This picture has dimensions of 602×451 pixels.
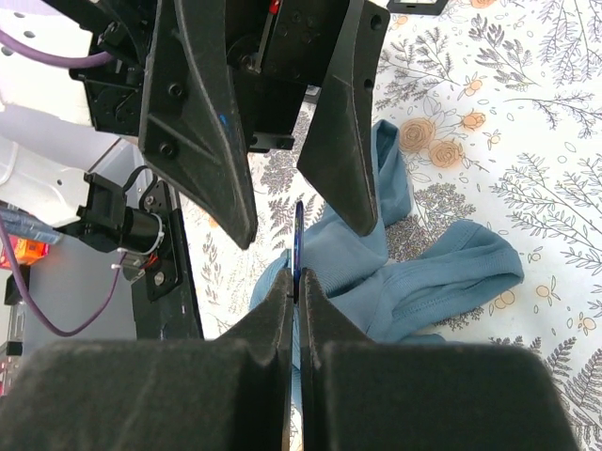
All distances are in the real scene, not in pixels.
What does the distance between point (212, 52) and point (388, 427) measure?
15.1cm

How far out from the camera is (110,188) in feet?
1.587

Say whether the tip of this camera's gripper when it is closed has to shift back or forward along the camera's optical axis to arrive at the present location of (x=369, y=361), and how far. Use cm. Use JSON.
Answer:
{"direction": "back", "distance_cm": 11.6}

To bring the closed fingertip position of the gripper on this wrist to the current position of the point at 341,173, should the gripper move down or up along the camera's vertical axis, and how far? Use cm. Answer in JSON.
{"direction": "up", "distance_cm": 5.0}

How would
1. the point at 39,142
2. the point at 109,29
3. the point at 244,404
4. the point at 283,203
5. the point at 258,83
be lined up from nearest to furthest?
the point at 244,404, the point at 258,83, the point at 109,29, the point at 283,203, the point at 39,142

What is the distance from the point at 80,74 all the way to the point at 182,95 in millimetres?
136

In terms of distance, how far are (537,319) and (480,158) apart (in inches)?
5.69

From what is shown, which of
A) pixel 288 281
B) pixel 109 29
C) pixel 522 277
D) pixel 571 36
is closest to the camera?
pixel 288 281

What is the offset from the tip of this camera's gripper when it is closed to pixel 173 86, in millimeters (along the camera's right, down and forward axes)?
(-56, -83, 15)

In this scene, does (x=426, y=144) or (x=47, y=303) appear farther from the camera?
(x=47, y=303)

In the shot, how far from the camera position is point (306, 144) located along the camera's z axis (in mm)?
224

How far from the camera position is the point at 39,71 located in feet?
0.842

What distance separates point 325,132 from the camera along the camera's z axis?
0.685ft

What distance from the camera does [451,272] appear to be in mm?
283

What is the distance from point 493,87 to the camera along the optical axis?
341mm

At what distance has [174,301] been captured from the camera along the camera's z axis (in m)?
0.517

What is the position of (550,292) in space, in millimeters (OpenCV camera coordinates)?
(185, 47, 271)

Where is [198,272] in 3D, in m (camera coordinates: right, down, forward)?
(-0.139, 0.059, 0.501)

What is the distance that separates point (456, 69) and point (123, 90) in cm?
30.9

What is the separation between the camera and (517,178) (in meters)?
0.307

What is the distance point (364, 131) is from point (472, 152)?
0.188 meters

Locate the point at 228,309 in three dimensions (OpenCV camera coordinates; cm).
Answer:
(-8.9, 9.8, 45.1)

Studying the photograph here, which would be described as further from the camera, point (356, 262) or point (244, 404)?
point (356, 262)

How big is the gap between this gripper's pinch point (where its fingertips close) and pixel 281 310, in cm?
5.1

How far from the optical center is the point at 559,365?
0.841 ft

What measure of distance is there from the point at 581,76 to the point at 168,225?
52.1cm

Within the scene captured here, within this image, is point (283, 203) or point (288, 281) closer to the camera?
point (288, 281)
